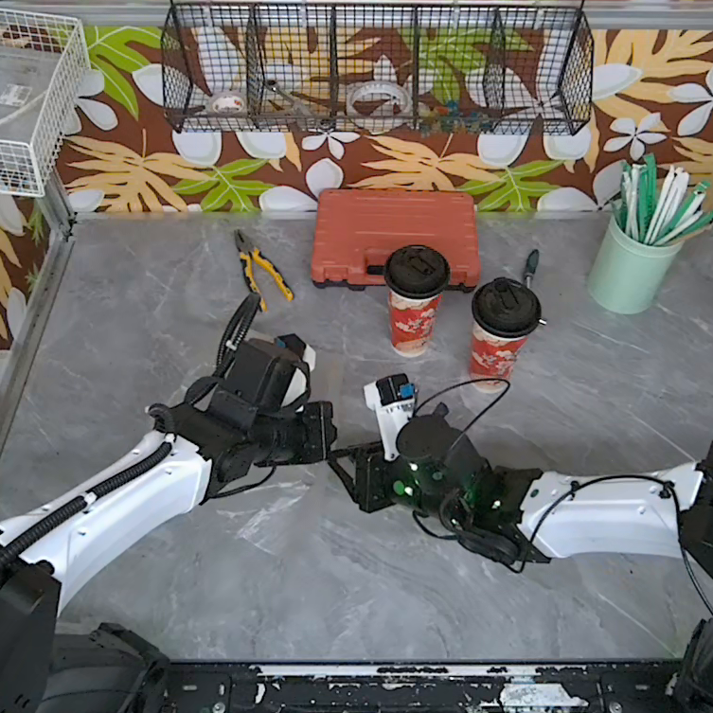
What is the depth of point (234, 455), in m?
0.624
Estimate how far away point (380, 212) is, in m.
1.186
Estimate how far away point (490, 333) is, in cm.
87.7
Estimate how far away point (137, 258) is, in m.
1.173
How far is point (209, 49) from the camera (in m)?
0.981
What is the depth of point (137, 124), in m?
1.116
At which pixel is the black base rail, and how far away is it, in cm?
(239, 704), 76.2 cm
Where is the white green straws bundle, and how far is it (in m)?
(655, 203), 1.023 m
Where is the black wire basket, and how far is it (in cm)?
(256, 53), 98.2 cm
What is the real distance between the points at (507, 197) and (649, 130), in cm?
25.6
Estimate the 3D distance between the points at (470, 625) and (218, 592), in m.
0.303
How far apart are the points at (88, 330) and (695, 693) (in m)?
0.916
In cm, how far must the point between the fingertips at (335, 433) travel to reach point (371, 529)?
13.5
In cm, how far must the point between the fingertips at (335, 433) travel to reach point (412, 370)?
21.2
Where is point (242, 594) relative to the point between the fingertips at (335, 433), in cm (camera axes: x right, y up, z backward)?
-11.1, -18.8, 3.1
